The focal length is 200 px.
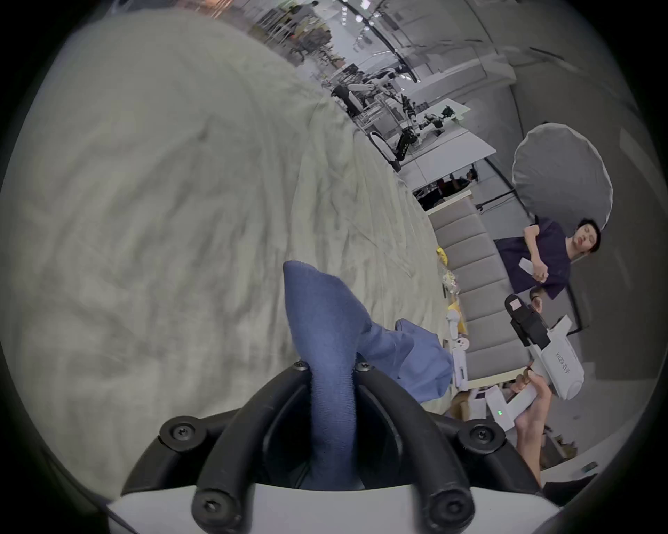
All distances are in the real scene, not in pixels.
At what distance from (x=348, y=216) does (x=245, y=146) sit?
0.200 meters

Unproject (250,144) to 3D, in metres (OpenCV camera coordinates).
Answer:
(-0.104, -0.153, 0.202)

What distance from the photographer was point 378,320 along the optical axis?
0.294 metres

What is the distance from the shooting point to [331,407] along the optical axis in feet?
0.239

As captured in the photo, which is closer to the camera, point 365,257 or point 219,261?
point 219,261

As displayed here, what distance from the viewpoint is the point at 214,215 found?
0.476 feet

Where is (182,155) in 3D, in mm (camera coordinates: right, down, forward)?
(-141, -104, 129)

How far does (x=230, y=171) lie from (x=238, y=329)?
0.153 m

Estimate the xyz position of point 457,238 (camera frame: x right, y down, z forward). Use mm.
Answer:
(778, -184, 1092)

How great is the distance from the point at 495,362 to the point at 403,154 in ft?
9.524

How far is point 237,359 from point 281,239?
12.3cm

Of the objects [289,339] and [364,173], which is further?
[364,173]

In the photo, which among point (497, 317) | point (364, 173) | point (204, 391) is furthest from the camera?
point (497, 317)

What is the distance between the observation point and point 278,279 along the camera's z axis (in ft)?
0.586

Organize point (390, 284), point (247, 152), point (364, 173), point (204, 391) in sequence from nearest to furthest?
point (204, 391)
point (247, 152)
point (390, 284)
point (364, 173)

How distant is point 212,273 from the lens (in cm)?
13.1

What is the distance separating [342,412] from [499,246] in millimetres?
1332

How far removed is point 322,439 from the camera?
0.067m

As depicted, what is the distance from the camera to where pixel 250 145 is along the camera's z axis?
20.2cm

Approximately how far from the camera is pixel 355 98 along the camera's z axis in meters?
2.801

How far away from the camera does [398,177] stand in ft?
3.332

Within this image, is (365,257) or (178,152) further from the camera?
(365,257)

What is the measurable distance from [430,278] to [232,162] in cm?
69.9
